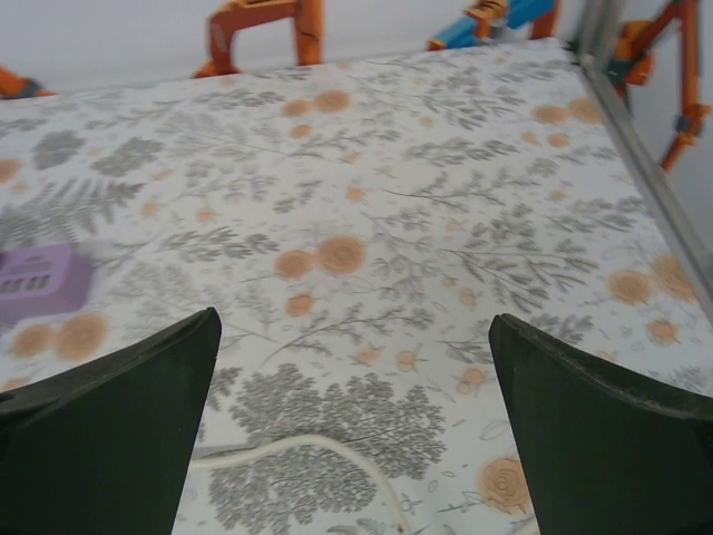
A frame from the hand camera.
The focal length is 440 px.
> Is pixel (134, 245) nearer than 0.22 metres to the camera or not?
no
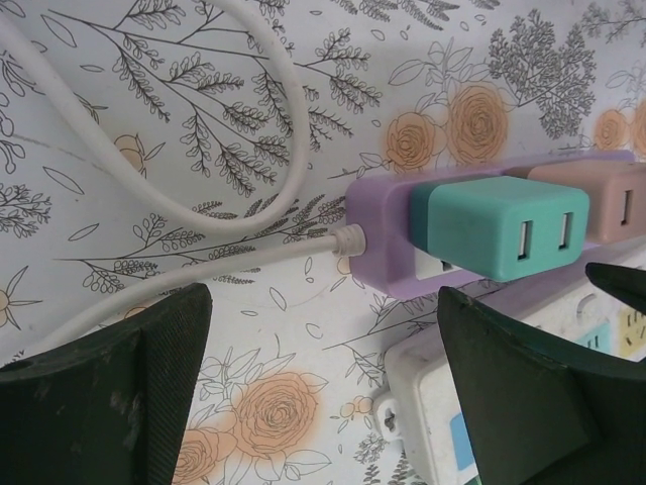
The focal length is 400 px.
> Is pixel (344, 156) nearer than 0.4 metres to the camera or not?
yes
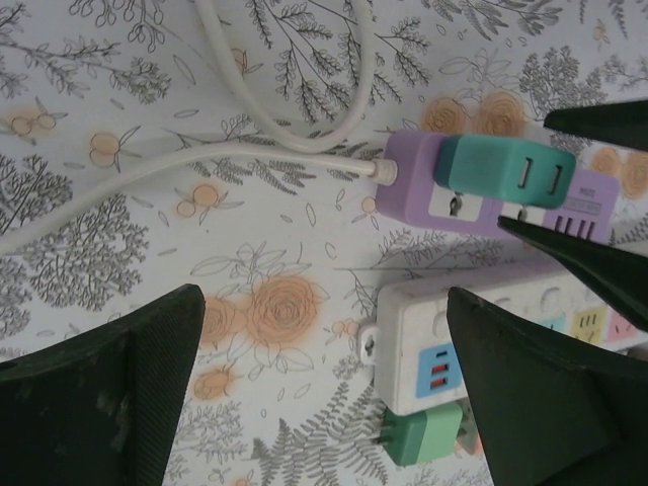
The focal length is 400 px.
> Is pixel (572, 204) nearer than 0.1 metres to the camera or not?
no
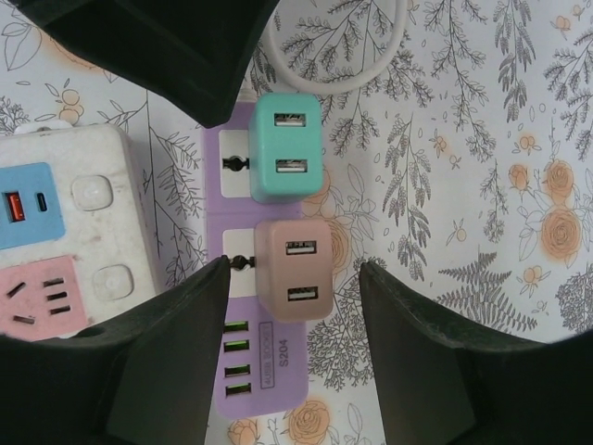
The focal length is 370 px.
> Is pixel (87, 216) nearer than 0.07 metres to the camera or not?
no
